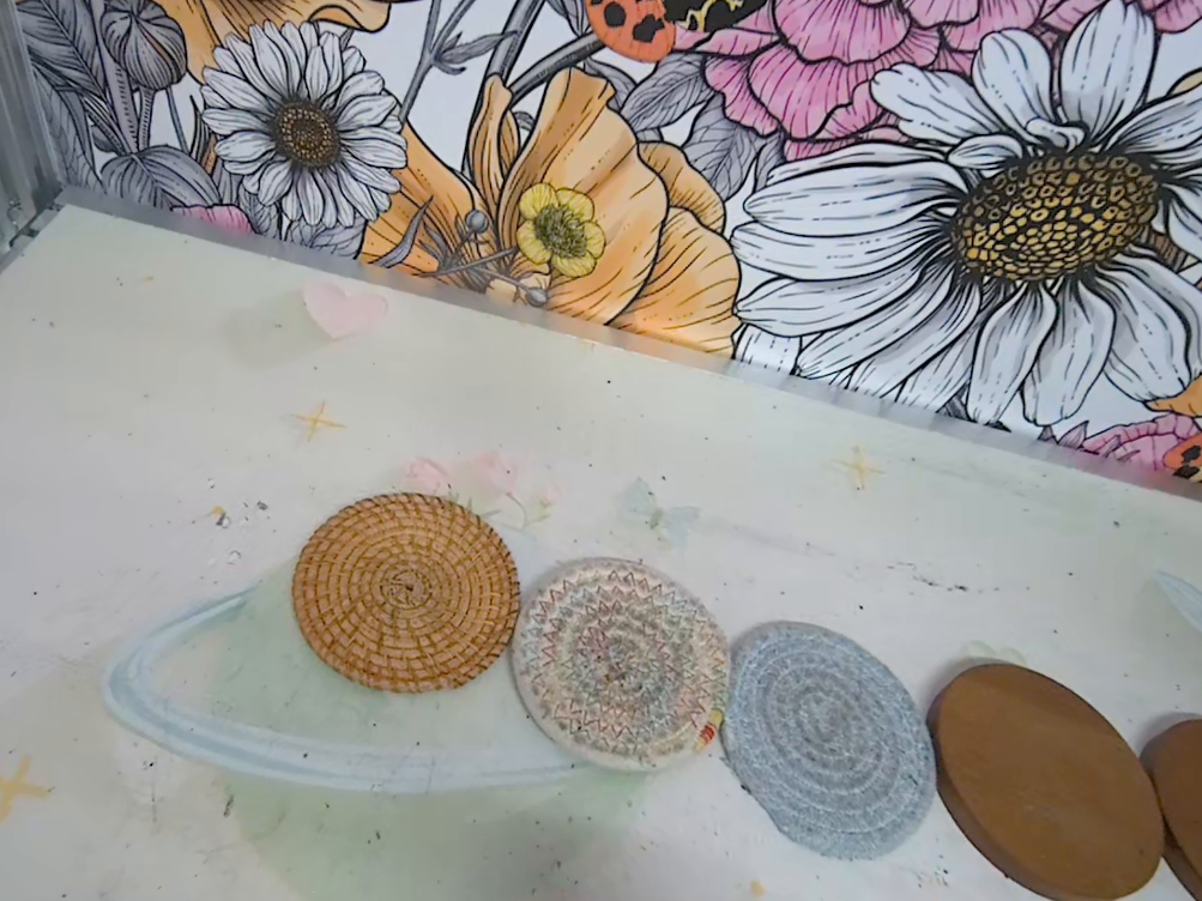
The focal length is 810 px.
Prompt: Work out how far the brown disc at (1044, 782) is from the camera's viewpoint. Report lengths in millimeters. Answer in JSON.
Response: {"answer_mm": 379}

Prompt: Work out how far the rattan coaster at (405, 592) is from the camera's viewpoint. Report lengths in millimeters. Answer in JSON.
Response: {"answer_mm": 384}

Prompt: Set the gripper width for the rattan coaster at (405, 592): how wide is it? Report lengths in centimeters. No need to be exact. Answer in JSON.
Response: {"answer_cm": 11}

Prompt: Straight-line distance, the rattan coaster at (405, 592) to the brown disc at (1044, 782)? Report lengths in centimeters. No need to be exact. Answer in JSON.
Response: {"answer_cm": 31}

